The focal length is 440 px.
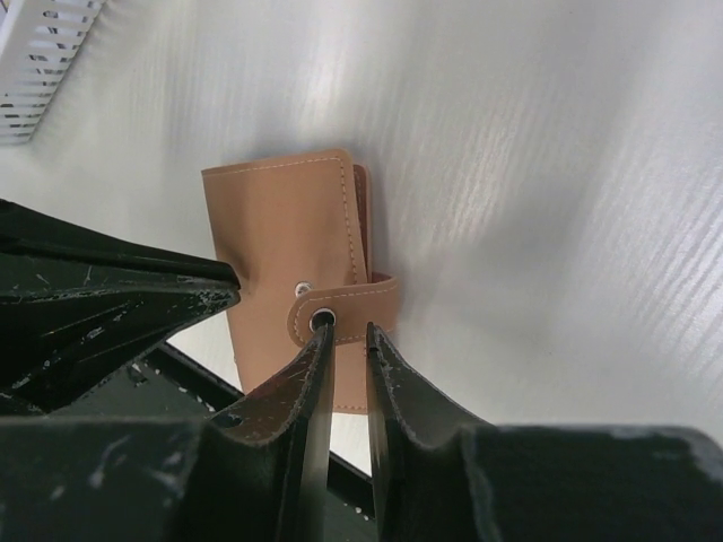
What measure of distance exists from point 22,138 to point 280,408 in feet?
0.951

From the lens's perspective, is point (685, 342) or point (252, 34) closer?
point (685, 342)

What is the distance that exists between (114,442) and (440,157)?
5.52 inches

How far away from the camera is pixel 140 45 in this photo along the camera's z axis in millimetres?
210

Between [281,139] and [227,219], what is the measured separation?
4.0 cm

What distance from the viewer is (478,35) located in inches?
5.43

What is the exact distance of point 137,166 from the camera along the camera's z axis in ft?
0.765

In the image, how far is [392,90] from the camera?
0.156 meters

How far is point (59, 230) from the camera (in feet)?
0.464

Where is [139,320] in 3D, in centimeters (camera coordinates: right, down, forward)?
(-8.1, 1.7, 16.1)

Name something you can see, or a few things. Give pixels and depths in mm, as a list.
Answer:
- card holder [288,226]: 169 mm

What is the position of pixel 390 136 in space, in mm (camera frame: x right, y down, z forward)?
(10, -50, 160)

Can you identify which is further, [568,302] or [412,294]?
[412,294]

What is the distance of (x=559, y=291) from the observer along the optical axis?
0.145 m

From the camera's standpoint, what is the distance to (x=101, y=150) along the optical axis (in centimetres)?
24.4

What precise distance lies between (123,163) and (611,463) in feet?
0.864

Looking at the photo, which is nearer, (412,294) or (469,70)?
(469,70)

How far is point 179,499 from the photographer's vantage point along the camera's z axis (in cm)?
3.0
